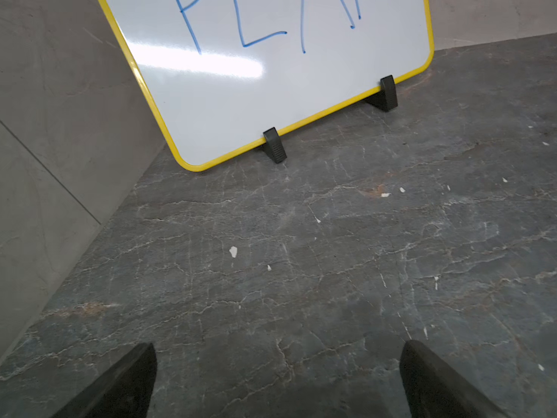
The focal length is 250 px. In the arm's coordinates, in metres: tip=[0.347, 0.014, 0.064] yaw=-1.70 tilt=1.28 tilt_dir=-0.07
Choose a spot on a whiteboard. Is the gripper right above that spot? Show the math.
Whiteboard: at (241, 68)
Where the gripper would land: (296, 398)
Error right in the image ≈ -0.025 m
Error up in the image ≈ 0.227 m
Image right, in the arm's axes = (cos(yaw), sin(yaw)) = (cos(-1.70), sin(-1.70)) = (-0.129, -0.992)
Image up, in the arm's axes = (-sin(yaw), cos(yaw)) = (0.992, -0.129)
Move = error right × image right + error up × image up = -0.025 × (-0.129, -0.992) + 0.227 × (0.992, -0.129) = (0.228, -0.004) m
Target = tip + move = (0.347, 0.014) + (0.228, -0.004) = (0.575, 0.010) m
Distance to move = √(0.228² + (-0.004)²) = 0.228 m
Lined up (within 0.02 m)? 0.228 ≥ 0.02, so no
